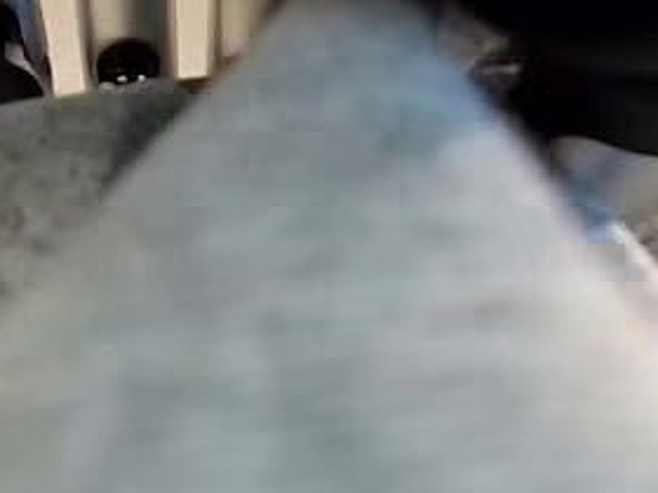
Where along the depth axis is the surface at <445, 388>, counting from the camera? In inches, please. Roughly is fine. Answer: The depth is 2 in.
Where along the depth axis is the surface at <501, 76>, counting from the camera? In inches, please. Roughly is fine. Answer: The depth is 3 in.
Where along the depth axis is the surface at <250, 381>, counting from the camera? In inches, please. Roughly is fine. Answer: The depth is 2 in.
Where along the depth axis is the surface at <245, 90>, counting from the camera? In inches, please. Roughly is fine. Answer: The depth is 3 in.
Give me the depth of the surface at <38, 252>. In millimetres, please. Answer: I'd estimate 63 mm.
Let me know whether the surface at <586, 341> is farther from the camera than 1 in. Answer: Yes.
